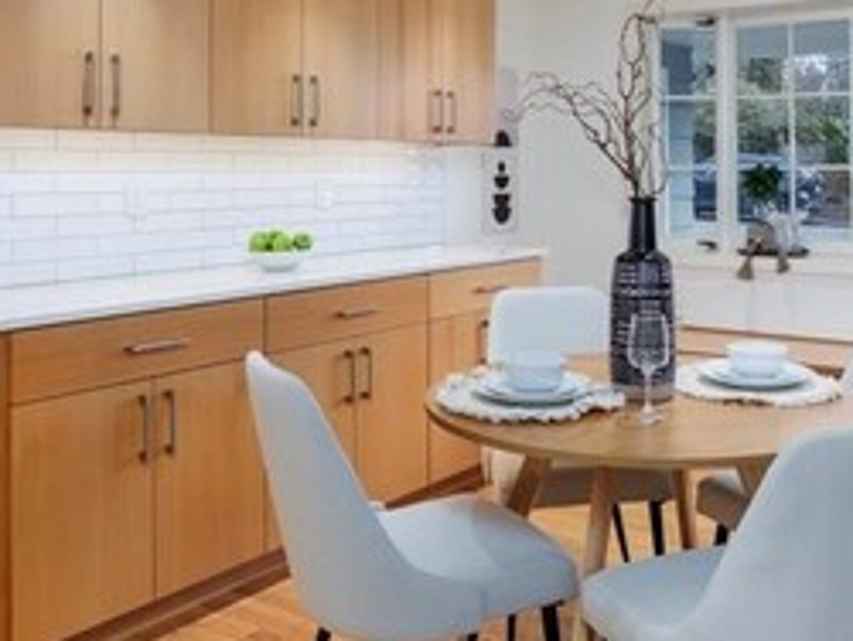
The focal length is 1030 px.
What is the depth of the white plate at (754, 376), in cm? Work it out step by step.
Edges: (698, 372), (811, 377)
Real span ~ 26.9 cm
Apparent span = sqrt((811 - 698)**2 + (377 - 372)**2) = 113 px
Distance = focal length * real span / apparent span = 1030 * 26.9 / 113 = 245.2 cm
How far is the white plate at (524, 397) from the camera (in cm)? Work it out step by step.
Edges: (471, 390), (591, 391)
Real span ~ 26.4 cm
Apparent span = sqrt((591 - 471)**2 + (391 - 390)**2) = 120 px
Distance = focal length * real span / apparent span = 1030 * 26.4 / 120 = 226.6 cm
